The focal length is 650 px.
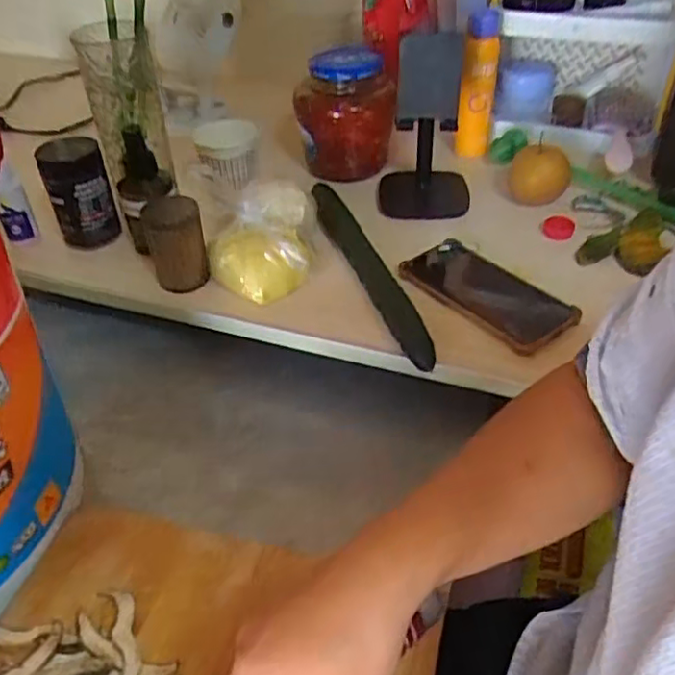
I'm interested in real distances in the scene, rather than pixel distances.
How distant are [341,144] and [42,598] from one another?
0.579 metres

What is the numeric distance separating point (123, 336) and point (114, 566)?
10.93 inches

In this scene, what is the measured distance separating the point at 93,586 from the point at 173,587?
0.191ft

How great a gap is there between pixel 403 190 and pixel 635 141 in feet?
1.065

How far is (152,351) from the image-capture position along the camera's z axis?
661 mm

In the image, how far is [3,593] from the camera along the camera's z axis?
0.465m

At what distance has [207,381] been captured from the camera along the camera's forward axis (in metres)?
0.633

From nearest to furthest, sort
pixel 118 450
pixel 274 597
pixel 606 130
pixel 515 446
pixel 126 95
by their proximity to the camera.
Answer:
1. pixel 515 446
2. pixel 274 597
3. pixel 118 450
4. pixel 126 95
5. pixel 606 130

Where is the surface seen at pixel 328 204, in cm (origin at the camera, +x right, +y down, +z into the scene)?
(-1.0, -14.5, 70.6)

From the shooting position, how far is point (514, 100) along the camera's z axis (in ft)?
2.935

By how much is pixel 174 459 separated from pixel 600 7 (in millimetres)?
787

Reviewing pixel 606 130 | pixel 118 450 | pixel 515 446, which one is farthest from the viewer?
pixel 606 130

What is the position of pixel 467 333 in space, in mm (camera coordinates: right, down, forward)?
(115, -4, 574)

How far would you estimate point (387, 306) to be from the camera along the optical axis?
0.588 m

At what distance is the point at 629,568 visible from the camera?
0.252 meters

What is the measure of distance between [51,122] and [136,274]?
75.2cm

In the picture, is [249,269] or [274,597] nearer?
[274,597]

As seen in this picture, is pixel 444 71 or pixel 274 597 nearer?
pixel 274 597

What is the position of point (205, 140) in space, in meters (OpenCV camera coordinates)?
(-0.151, -0.224, 0.739)

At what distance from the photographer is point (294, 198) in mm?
657

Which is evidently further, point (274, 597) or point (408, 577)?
point (274, 597)

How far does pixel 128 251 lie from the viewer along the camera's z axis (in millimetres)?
729

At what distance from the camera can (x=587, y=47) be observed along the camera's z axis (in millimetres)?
922
